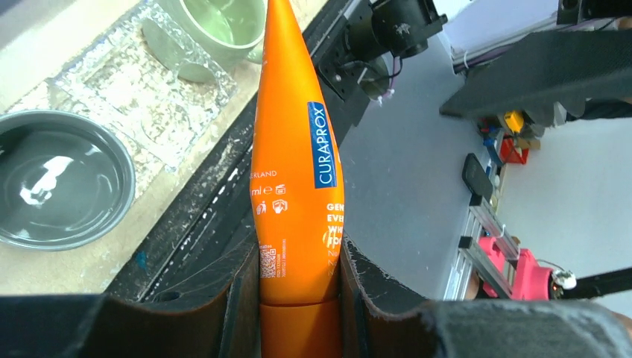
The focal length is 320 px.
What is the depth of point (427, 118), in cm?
66.0
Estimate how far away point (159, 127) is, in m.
0.253
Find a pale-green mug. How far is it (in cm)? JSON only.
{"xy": [222, 24], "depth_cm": 36.3}
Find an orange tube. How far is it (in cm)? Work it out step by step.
Position in the image: (296, 189)
Endpoints: (250, 179), (342, 179)
Size in the image = 342 − 250 = 92 px
Physical size ≈ 3.4 cm
Distance from the camera = focal length × physical size ÷ size in the image = 320 × 3.4 ÷ 92 = 11.8 cm
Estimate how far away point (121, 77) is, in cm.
30.8
